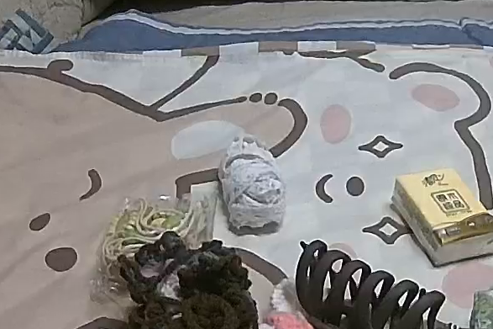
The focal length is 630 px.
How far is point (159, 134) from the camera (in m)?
0.56
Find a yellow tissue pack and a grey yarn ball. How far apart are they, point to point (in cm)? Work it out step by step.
Yellow tissue pack: pixel (443, 215), depth ≈ 43.9 cm
Grey yarn ball: pixel (249, 181), depth ≈ 46.2 cm
Difference across the image ≈ 14.1 cm
Depth difference = 46.2 − 43.9 = 2.3 cm
Distance = √(difference across the image² + depth difference²) = √(14.1² + 2.3²) = 14.3 cm
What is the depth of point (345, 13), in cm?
74.9
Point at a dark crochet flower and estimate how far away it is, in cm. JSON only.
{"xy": [191, 305], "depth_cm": 33.9}
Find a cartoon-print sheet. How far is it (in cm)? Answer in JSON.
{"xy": [31, 145], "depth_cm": 53.8}
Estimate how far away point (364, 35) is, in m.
0.67
